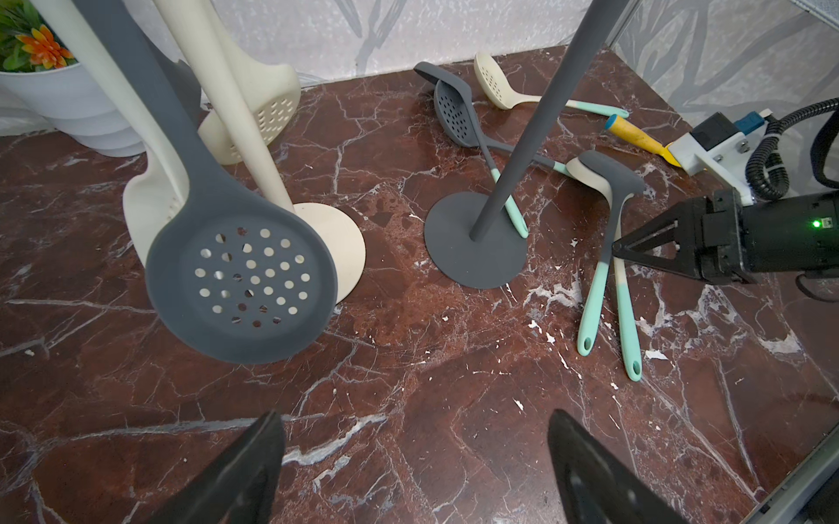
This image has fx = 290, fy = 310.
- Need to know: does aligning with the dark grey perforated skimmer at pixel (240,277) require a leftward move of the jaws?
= yes
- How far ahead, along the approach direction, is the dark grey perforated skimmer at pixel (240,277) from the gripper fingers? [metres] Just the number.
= 0.097
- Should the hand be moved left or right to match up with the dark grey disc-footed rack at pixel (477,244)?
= right
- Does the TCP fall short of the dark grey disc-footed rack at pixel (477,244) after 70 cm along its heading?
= no
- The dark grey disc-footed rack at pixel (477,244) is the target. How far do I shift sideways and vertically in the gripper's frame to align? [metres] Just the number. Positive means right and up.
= (0.078, -0.069)
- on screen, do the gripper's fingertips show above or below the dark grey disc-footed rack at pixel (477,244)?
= below
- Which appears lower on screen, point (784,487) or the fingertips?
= point (784,487)
